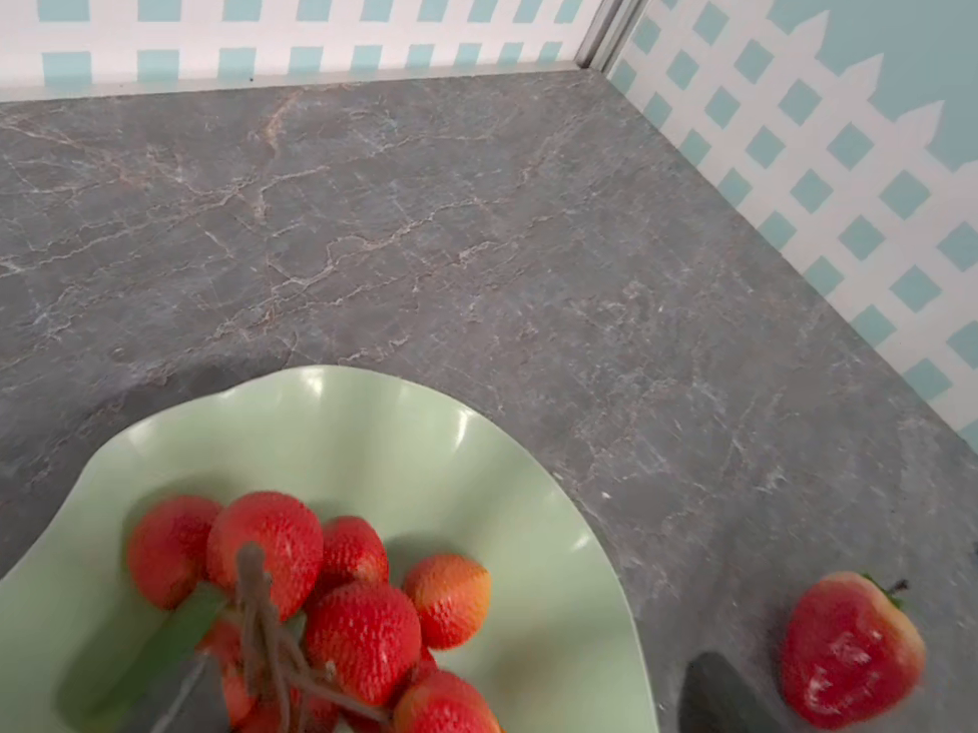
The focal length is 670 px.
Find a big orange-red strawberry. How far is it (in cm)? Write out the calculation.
Location: (265, 518)
Edge pixels: (213, 523), (318, 572)
Size in pixels = √((318 - 213)² + (572 - 523)²) = 116 px
Real size ≈ 3.6 cm
Depth = focal length × real size / size in pixels = 670 × 3.6 / 116 = 20.8 cm
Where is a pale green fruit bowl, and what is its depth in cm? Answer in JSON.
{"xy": [365, 443], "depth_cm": 29.6}
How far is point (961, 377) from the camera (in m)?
0.579
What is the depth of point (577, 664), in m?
0.262
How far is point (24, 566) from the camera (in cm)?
20.6
